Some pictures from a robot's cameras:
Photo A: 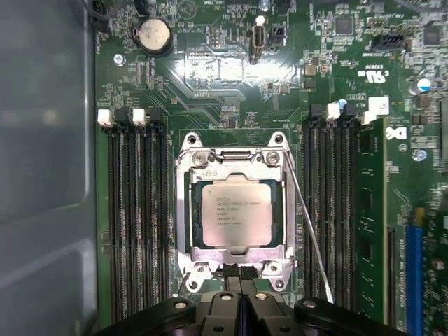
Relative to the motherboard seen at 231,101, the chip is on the right in the image.
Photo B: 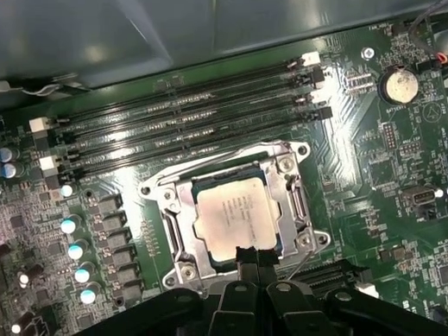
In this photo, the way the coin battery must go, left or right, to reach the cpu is left.
